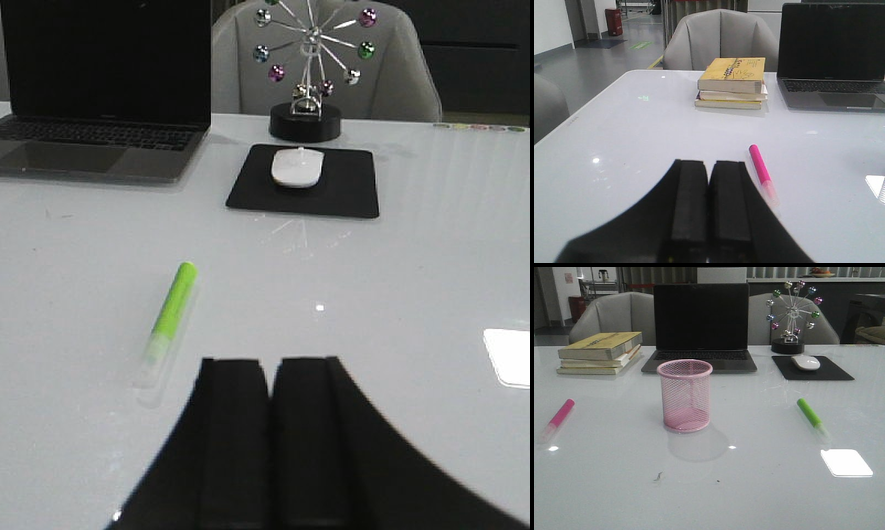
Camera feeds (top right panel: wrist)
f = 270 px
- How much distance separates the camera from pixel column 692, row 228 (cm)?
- 7.6 cm
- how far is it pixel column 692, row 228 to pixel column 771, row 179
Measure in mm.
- 337 mm
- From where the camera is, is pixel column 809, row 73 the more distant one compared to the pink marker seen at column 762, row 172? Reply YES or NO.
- YES
